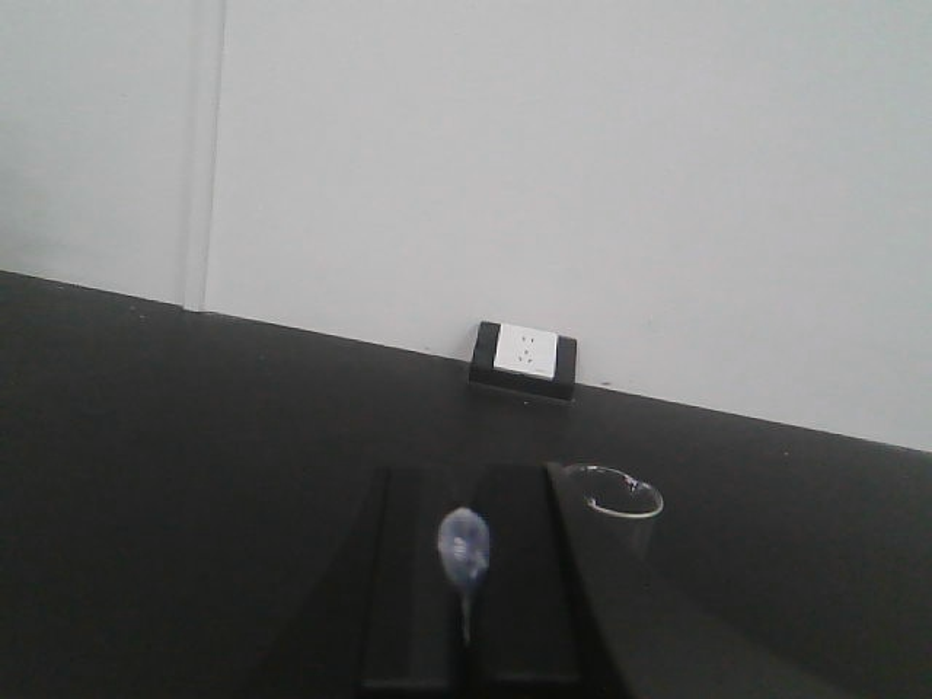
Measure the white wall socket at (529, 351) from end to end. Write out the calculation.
True span ≈ 8.5 cm
Opposite edges: (496, 346), (555, 356)
Apparent span = √((555 - 496)² + (356 - 346)²) = 60 px
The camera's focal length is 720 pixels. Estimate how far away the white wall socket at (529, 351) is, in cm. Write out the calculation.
Depth = focal length × true span / apparent span = 720 × 8.5 / 60 = 102.0 cm
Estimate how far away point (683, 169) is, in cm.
97.8
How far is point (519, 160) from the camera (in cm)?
99.5
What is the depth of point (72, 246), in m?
1.095
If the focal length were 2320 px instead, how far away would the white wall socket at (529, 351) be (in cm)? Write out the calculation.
Depth = focal length × true span / apparent span = 2320 × 8.5 / 60 = 328.7 cm
